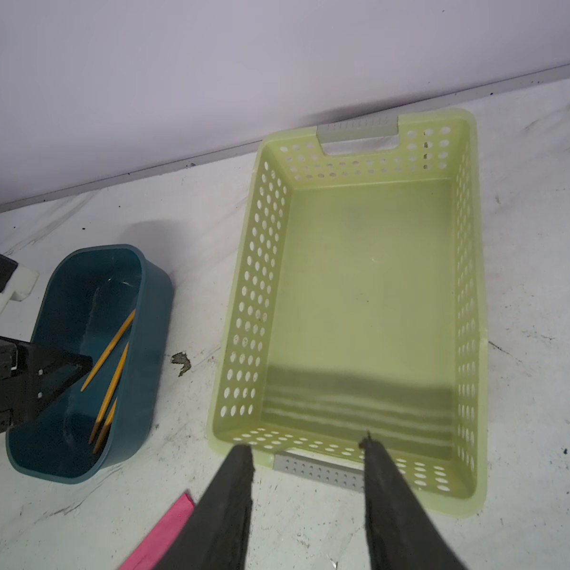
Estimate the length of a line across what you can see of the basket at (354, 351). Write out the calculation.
Physical size ≈ 29.3 cm
Edge pixels: (346, 487), (350, 122)
Apparent size = sqrt((350 - 346)^2 + (487 - 122)^2) = 365 px
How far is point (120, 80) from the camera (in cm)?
40.3
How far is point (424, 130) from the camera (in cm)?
29.8
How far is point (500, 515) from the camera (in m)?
0.26
